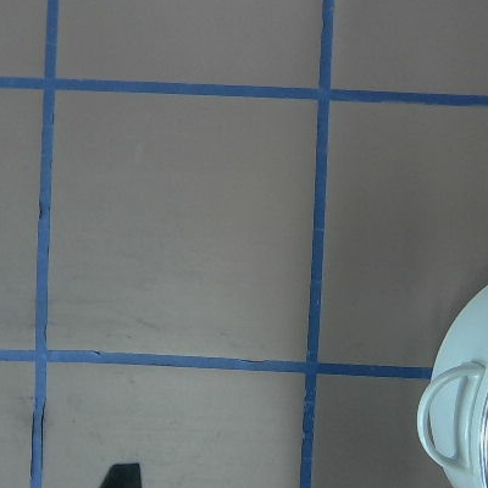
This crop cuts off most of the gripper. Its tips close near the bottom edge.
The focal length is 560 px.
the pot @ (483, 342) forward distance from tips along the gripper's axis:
23.5 cm.
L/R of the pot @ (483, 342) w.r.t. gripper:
Right.
